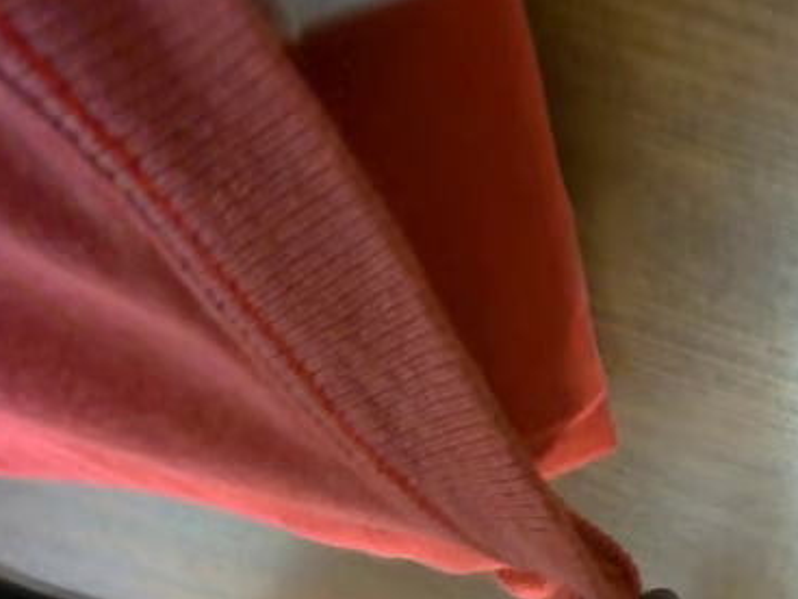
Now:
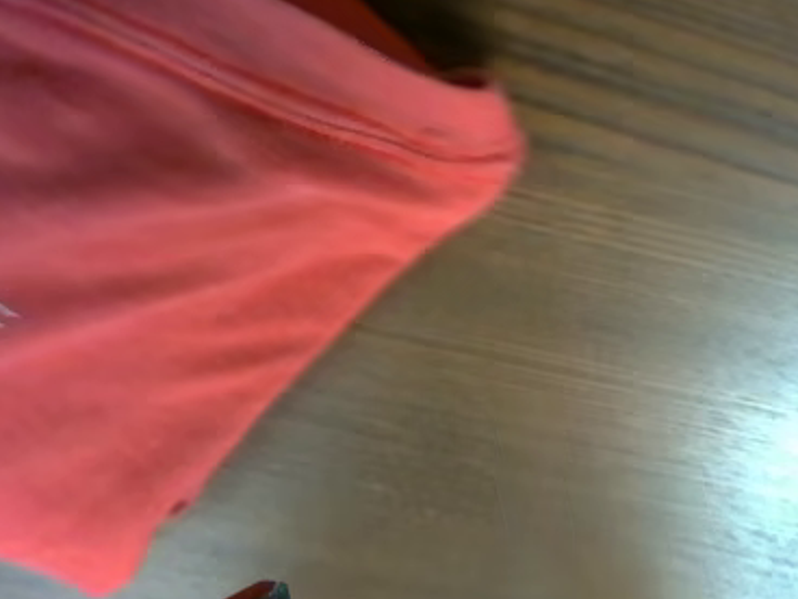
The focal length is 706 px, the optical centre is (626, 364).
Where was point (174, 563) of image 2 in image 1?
[206, 510]
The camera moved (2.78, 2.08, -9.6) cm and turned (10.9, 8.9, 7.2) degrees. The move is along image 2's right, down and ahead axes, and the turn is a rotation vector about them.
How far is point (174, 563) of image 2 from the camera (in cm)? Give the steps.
Match in image 1: (206, 510)
Lens distortion: small
With the camera's turn undone = (206, 510) rotated by (-10.9, -8.9, -7.2) degrees = (38, 756)
Shift in y = 756 - 563 = 193 px
Pixels from centre = 756 - 364 = 392 px
Depth = (focal length × move down - pixels from centre × move ahead) / shift = (706 × 2.08 - 392 × (-9.6)) / 193 = (1468.48 - (-3763.2)) / 193 = 5231.68 / 193 = 27.1 cm
